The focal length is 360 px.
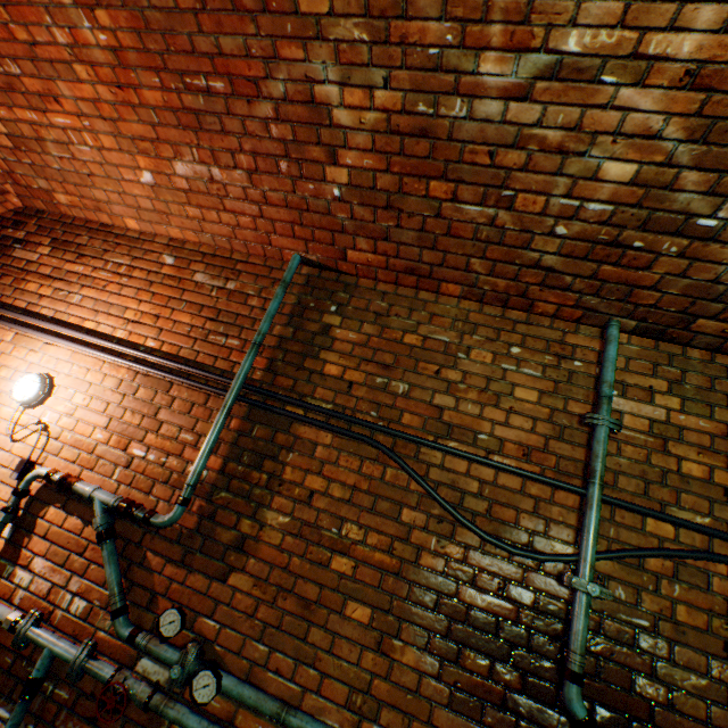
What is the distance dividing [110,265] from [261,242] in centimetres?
141

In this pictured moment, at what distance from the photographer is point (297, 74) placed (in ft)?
5.82

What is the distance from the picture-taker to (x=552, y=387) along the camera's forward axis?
230 centimetres

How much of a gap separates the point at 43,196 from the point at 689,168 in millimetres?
4710

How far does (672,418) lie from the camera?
7.04ft

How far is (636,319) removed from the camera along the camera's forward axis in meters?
2.25

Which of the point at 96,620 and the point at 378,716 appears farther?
the point at 96,620

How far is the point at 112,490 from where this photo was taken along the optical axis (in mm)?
2391

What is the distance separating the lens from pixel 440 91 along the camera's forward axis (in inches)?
64.4

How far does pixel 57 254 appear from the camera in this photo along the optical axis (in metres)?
3.26

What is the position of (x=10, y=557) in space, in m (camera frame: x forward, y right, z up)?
(2.31, -2.24, -1.23)

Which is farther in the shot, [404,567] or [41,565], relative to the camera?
[41,565]

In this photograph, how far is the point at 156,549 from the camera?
2219 mm

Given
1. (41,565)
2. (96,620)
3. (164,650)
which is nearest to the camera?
(164,650)

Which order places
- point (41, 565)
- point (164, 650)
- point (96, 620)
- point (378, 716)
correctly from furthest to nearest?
point (41, 565) → point (96, 620) → point (164, 650) → point (378, 716)

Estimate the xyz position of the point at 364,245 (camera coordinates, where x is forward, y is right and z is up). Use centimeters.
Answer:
(251, 0, 82)

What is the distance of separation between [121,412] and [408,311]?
7.15 ft

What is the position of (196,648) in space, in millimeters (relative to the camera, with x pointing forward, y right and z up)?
(1922, -886, -1504)

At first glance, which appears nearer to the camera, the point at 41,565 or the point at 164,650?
the point at 164,650

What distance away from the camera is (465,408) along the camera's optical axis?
91.0 inches

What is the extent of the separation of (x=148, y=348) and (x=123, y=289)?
0.66 metres

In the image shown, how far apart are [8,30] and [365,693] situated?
4.14m

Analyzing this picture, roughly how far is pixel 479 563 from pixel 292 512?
1100 mm
